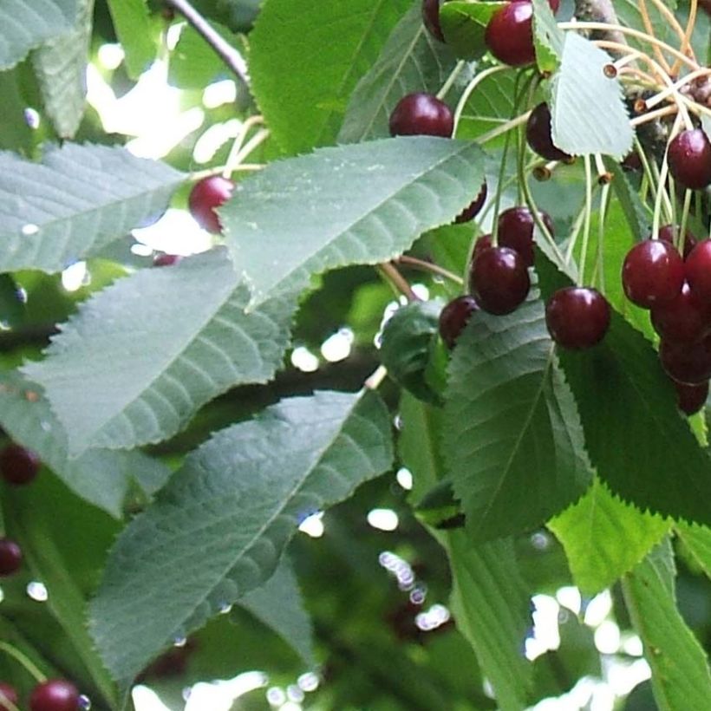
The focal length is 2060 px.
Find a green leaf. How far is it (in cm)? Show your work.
Pixel: (231, 519)
Edges: (96, 642), (375, 394)
Span in pixels = √((375 − 96)² + (642 − 394)²) = 373 px
Physical span ≈ 11.2 cm
Depth = focal length × physical span / span in pixels = 2060 × 11.2 / 373 = 61.9 cm
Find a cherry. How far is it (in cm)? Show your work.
Pixel: (499, 280)
Edges: (494, 247), (503, 313)
Span in pixels = √((503 − 494)² + (313 − 247)²) = 67 px
Physical span ≈ 1.8 cm
Depth = focal length × physical span / span in pixels = 2060 × 1.8 / 67 = 55.3 cm
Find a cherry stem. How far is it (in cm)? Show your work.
Pixel: (429, 268)
Edges: (399, 257), (463, 280)
Span in pixels = √((463 − 399)² + (280 − 257)²) = 68 px
Physical span ≈ 2.4 cm
Depth = focal length × physical span / span in pixels = 2060 × 2.4 / 68 = 72.7 cm
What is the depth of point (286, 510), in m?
0.622
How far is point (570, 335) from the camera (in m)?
0.553
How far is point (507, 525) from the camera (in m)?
0.596
